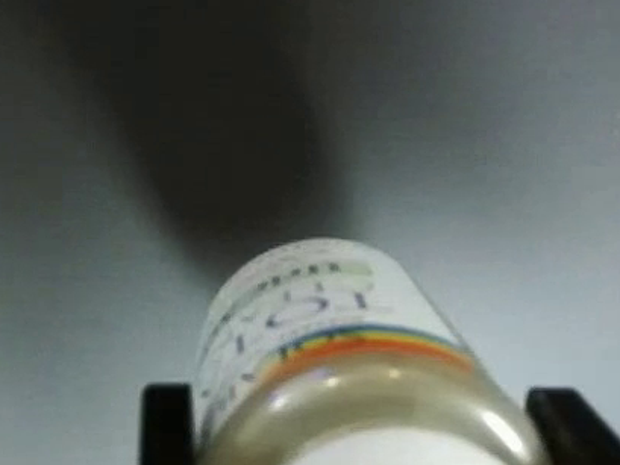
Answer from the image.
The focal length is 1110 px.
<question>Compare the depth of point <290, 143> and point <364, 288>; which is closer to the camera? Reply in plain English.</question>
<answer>Looks like point <364, 288>.</answer>
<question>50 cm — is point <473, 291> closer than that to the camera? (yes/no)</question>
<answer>yes</answer>
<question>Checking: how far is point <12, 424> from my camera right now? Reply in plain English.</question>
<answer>Point <12, 424> sits about 29.5 cm away.</answer>
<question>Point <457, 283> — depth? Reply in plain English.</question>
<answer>About 30.4 cm.</answer>
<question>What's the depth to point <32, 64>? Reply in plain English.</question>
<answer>Looks like 28.9 cm.</answer>
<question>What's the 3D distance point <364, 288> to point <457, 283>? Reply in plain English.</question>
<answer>About 13.2 cm, straight-line.</answer>
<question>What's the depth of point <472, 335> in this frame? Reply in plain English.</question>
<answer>Close to 30.5 cm.</answer>
